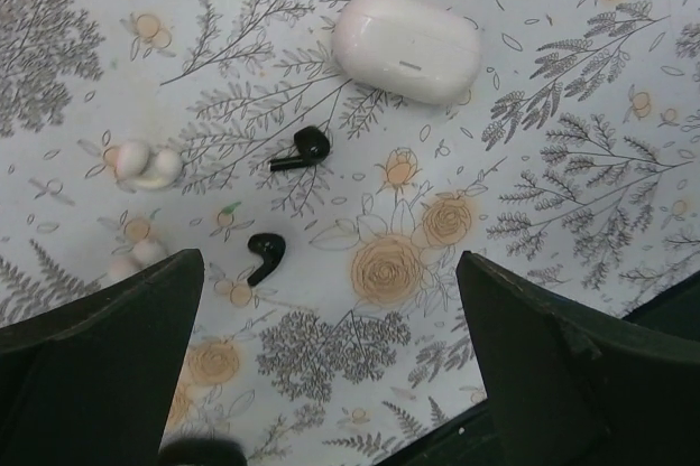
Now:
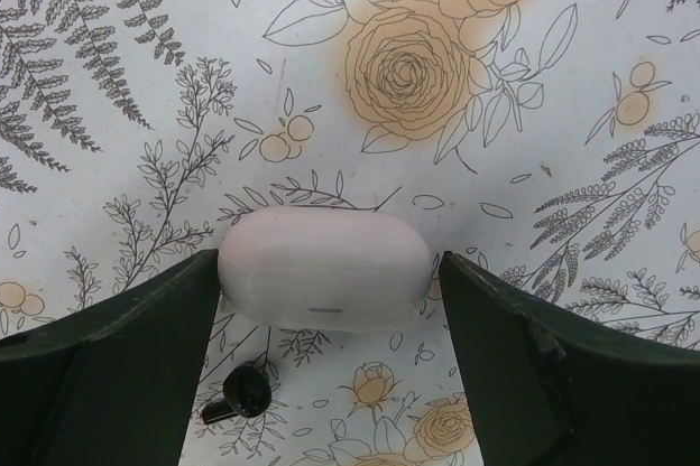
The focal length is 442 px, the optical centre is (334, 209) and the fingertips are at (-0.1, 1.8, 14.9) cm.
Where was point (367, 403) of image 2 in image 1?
[393, 184]
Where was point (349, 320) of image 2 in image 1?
[418, 83]
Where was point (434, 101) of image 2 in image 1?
out of view
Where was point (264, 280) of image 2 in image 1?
[374, 30]
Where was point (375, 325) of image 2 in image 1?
[427, 101]
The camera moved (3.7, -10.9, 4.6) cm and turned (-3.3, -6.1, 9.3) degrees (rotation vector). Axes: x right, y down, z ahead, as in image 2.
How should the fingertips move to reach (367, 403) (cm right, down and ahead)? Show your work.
In image 1: (393, 184)
Lens distortion: small
Without the rotation = (393, 184) rotated by (3.3, 6.1, -9.3) degrees = (435, 144)
Disparity in y = 144 - 403 = -259 px
Pixels from centre = 144 - 209 = -65 px
Depth = (focal length · move down - pixels from centre · move ahead) / disparity = (442 · (-10.9) - (-65) · 4.6) / (-259) = (-4817.8 - (-299)) / (-259) = -4518.8 / (-259) = 17.4 cm
Right of the camera = (x - centre x) · depth / focal length = (367 - 334) · 17.4 / 442 = 1.3 cm
Down from the camera = (y - centre y) · depth / focal length = (403 - 209) · 17.4 / 442 = 7.6 cm
Offset = (right, down, depth) - fingertips = (1.3, 7.6, 17.4) - (-0.1, 1.8, 14.9) = (1.4, 5.8, 2.5) cm
Between the fingers? no
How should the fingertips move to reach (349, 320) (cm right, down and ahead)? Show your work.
In image 1: (418, 83)
Lens distortion: small
Without the rotation = (418, 83) rotated by (3.3, 6.1, -9.3) degrees = (445, 35)
Disparity in y = 35 - 320 = -285 px
Pixels from centre = 35 - 209 = -174 px
Depth = (focal length · move down - pixels from centre · move ahead) / disparity = (442 · (-10.9) - (-174) · 4.6) / (-285) = (-4817.8 - (-800.4)) / (-285) = -4017.4 / (-285) = 14.1 cm
Right of the camera = (x - centre x) · depth / focal length = (349 - 334) · 14.1 / 442 = 0.5 cm
Down from the camera = (y - centre y) · depth / focal length = (320 - 209) · 14.1 / 442 = 3.5 cm
Offset = (right, down, depth) - fingertips = (0.5, 3.5, 14.1) - (-0.1, 1.8, 14.9) = (0.6, 1.7, -0.8) cm
Between the fingers? yes
